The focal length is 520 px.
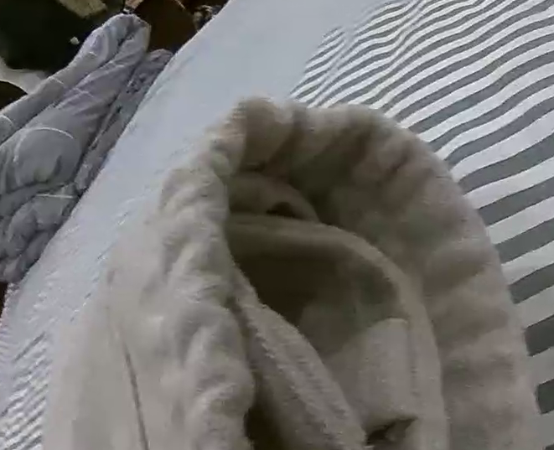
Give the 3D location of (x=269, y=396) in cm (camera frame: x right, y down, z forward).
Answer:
(-0.2, 2.7, 8.0)

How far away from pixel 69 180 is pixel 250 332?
1.12 metres

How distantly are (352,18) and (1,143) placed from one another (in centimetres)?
98.7

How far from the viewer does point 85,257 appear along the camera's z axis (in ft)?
2.07

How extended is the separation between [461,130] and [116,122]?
1.18m

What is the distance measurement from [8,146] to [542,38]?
1.13m

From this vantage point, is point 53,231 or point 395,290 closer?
point 395,290

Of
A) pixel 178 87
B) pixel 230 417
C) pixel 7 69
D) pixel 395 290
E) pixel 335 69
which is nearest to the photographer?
pixel 230 417

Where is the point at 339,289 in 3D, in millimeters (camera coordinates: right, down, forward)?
(13, 14, 107)

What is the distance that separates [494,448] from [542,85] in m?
0.14

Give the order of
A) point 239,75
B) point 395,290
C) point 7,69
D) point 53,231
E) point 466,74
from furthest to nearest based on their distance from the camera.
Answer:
point 7,69
point 53,231
point 239,75
point 466,74
point 395,290

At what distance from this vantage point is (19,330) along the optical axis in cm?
84.9

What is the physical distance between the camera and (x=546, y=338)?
107 millimetres

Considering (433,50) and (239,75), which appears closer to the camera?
(433,50)

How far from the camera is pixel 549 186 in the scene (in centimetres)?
13.5

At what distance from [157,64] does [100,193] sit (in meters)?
0.81

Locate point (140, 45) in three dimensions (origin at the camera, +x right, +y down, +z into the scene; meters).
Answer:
(-0.441, -0.569, 1.506)

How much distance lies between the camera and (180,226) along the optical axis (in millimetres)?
95

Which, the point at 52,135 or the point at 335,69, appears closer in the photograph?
the point at 335,69

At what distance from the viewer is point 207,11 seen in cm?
287.9

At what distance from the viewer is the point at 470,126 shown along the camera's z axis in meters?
0.18

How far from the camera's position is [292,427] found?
0.256 feet

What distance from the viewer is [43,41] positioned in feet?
6.87
